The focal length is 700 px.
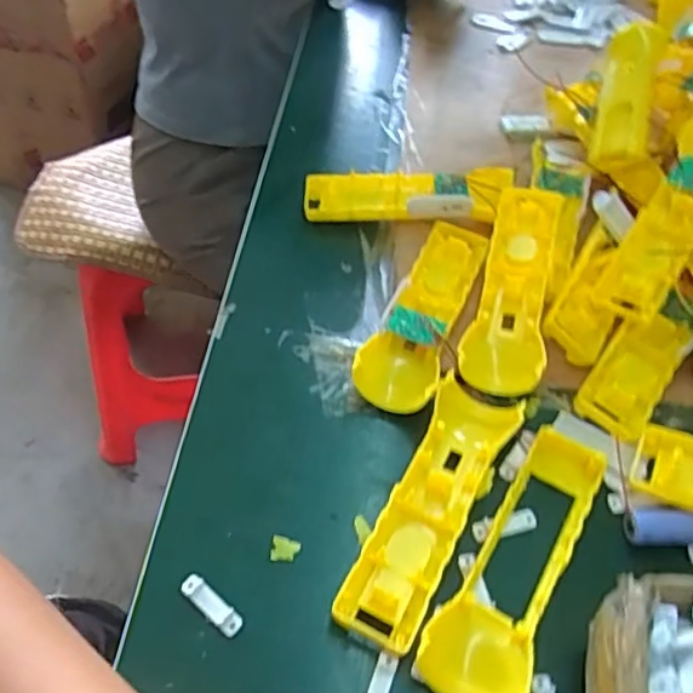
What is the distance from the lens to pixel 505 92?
674mm

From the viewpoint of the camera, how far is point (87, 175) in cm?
102.1

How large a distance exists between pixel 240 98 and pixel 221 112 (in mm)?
29

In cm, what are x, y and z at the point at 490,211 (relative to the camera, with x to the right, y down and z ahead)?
(10.8, -10.2, 52.8)

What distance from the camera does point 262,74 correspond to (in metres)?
0.764

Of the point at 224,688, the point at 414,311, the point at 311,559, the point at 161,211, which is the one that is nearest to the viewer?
the point at 224,688

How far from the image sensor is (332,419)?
0.437 meters

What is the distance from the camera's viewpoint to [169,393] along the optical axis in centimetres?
113.6

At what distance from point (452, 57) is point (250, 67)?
21.8 centimetres

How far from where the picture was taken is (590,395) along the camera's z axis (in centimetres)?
43.8

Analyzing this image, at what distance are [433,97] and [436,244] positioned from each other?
23.1 cm

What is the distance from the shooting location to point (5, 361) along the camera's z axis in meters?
1.383

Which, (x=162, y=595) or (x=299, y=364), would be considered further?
(x=299, y=364)

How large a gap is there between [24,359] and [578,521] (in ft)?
4.126

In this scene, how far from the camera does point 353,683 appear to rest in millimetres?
347

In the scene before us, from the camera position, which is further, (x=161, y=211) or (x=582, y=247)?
(x=161, y=211)

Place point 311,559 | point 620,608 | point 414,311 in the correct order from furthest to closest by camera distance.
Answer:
point 414,311 → point 311,559 → point 620,608

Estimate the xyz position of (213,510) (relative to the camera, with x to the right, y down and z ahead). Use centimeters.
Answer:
(-7.5, 9.2, 39.3)

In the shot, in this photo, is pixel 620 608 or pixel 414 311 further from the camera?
pixel 414 311

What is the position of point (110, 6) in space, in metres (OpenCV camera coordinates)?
(-0.476, -0.686, 1.412)

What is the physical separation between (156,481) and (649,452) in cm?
96.9

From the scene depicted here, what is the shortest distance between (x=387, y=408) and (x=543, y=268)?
0.148 metres

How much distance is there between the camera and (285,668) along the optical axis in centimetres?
34.2
